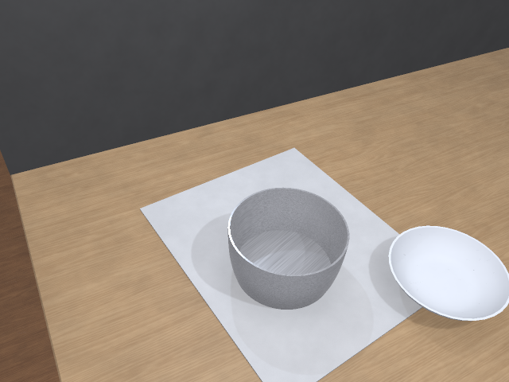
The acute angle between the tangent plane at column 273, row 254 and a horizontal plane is 0 deg.
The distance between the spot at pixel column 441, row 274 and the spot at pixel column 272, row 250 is 24.5 cm.
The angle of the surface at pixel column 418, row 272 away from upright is 90 deg.
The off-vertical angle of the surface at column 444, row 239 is 42 deg.
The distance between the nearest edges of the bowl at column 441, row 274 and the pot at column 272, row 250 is 6.5 cm.
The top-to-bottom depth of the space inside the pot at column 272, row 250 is 7.8 cm.
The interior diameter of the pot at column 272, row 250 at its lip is 15.4 cm.
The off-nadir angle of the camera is 48 deg.
